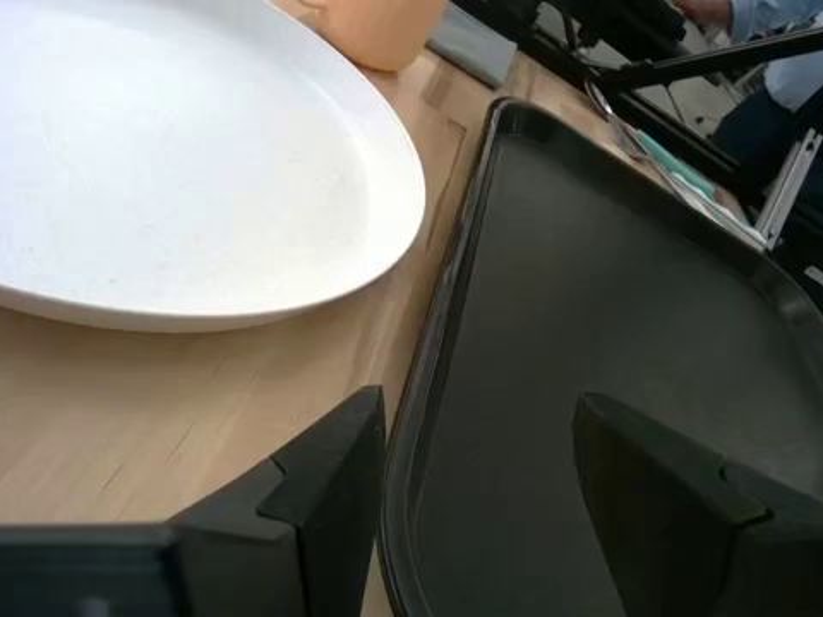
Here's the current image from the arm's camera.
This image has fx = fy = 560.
**If the tray located at [580, 280] gets towed away from the middle of the image, which side goes first, left or right?**
right

**Suppose the planner mirrors the frame horizontally. Which side, left or right, holds the white plate located at [148, 165]?**
right

